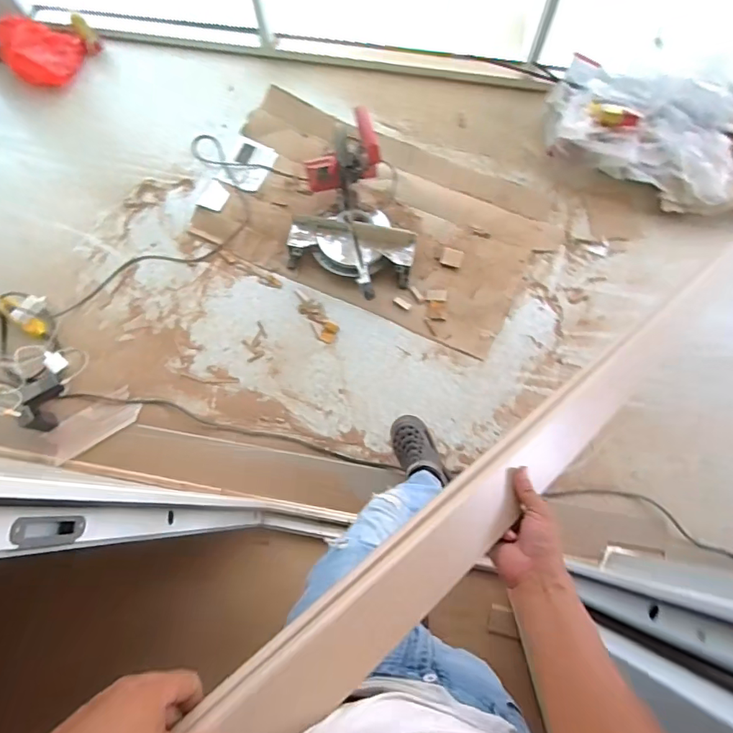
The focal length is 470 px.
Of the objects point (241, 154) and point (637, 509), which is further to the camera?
point (241, 154)

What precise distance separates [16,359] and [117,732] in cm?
149.9

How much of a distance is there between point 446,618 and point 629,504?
626mm

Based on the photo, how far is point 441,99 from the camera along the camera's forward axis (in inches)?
66.86

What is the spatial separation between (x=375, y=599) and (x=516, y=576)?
170 mm

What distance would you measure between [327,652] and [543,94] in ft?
5.838

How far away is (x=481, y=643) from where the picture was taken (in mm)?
1312

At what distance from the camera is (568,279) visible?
155.2 centimetres

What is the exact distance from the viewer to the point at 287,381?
60.96 inches

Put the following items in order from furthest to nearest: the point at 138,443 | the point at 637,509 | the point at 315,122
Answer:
the point at 315,122, the point at 138,443, the point at 637,509

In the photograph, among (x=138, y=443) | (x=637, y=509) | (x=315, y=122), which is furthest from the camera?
(x=315, y=122)

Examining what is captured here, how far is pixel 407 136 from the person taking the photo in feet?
5.489

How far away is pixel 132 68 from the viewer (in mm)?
1706

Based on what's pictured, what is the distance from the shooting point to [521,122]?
5.310ft

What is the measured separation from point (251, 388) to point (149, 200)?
75.6cm

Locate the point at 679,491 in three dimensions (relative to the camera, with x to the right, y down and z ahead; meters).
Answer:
(0.934, 0.371, 1.415)

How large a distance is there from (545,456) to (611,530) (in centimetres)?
91.9

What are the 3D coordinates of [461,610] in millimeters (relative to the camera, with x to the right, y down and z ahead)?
(271, 698, 1359)

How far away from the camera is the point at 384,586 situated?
47.6 centimetres

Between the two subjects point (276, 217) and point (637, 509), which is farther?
point (276, 217)

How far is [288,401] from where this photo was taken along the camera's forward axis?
1.539 meters

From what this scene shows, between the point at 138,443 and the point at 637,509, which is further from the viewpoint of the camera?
the point at 138,443

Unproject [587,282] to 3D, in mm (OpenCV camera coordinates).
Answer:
(725, -274, 1554)
